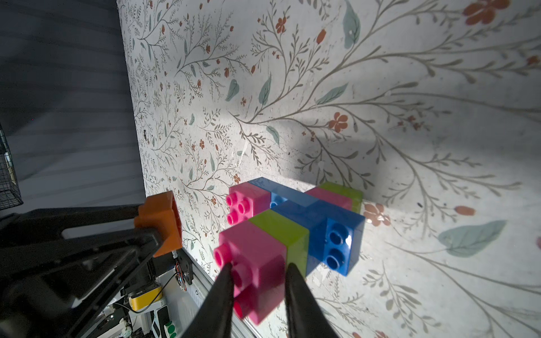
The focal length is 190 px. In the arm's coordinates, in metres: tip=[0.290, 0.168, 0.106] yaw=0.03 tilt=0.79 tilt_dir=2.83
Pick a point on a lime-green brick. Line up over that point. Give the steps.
Lime-green brick: pixel (292, 234)
Where the gripper would land: (263, 273)
Offset right in the picture ≈ 0.004 m
Offset up in the picture ≈ 0.015 m
Picture right, in the arm's axes = (cos(yaw), sin(yaw)) = (cos(0.03), sin(0.03)) = (1.000, 0.030)
Picture up, in the arm's axes = (-sin(yaw), cos(yaw)) = (-0.030, 1.000)
Move = offset right · picture right + offset up · picture up = 0.004 · (1.000, 0.030) + 0.015 · (-0.030, 1.000) = (0.004, 0.015) m
Goal = tip + move = (0.290, 0.168) + (0.004, 0.015) = (0.294, 0.183) m
Distance to move = √(0.004² + 0.015²) = 0.016 m
Lined up before the move (within 0.02 m)? 0.016 < 0.02, so yes
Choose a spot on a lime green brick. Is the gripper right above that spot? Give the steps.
Lime green brick: pixel (346, 191)
Where the gripper would land: (263, 273)
Offset right in the picture ≈ 0.004 m
Offset up in the picture ≈ 0.017 m
Picture right, in the arm's axes = (cos(yaw), sin(yaw)) = (cos(0.03), sin(0.03)) = (1.000, 0.030)
Picture up, in the arm's axes = (-sin(yaw), cos(yaw)) = (-0.030, 1.000)
Move = offset right · picture right + offset up · picture up = 0.004 · (1.000, 0.030) + 0.017 · (-0.030, 1.000) = (0.003, 0.017) m
Goal = tip + move = (0.290, 0.168) + (0.003, 0.017) = (0.293, 0.185) m
Distance to move = √(0.003² + 0.017²) = 0.017 m
Lined up (within 0.02 m)? 0.017 < 0.02, so yes
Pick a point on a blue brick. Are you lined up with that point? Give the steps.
Blue brick: pixel (282, 194)
Where the gripper would land: (263, 273)
Offset right in the picture ≈ -0.028 m (measured parallel to the ground, though from here the point appears right of the landing spot)
Offset up in the picture ≈ 0.019 m
Picture right, in the arm's axes = (cos(yaw), sin(yaw)) = (cos(0.03), sin(0.03)) = (1.000, 0.030)
Picture up, in the arm's axes = (-sin(yaw), cos(yaw)) = (-0.030, 1.000)
Move = offset right · picture right + offset up · picture up = -0.028 · (1.000, 0.030) + 0.019 · (-0.030, 1.000) = (-0.029, 0.018) m
Goal = tip + move = (0.290, 0.168) + (-0.029, 0.018) = (0.261, 0.186) m
Distance to move = √((-0.029)² + 0.018²) = 0.034 m
Lined up (within 0.02 m)? 0.034 ≥ 0.02, so no
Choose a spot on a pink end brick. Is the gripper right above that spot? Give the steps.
Pink end brick: pixel (246, 200)
Where the gripper would land: (263, 273)
Offset right in the picture ≈ -0.047 m
Offset up in the picture ≈ 0.014 m
Picture right, in the arm's axes = (cos(yaw), sin(yaw)) = (cos(0.03), sin(0.03)) = (1.000, 0.030)
Picture up, in the arm's axes = (-sin(yaw), cos(yaw)) = (-0.030, 1.000)
Move = offset right · picture right + offset up · picture up = -0.047 · (1.000, 0.030) + 0.014 · (-0.030, 1.000) = (-0.047, 0.013) m
Goal = tip + move = (0.290, 0.168) + (-0.047, 0.013) = (0.243, 0.181) m
Distance to move = √((-0.047)² + 0.013²) = 0.049 m
Lined up (within 0.02 m)? 0.049 ≥ 0.02, so no
